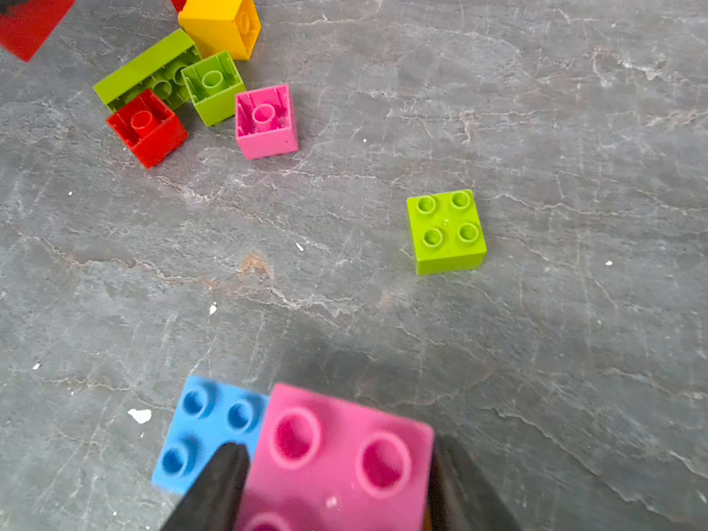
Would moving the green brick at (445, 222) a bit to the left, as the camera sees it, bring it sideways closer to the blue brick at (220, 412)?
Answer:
Yes.
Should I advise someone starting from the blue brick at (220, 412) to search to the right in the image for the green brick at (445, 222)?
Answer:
Yes.
